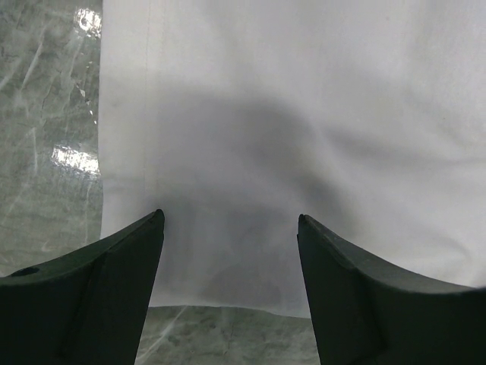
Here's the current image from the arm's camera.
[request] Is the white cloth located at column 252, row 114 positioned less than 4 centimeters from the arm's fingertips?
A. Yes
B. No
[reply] B. No
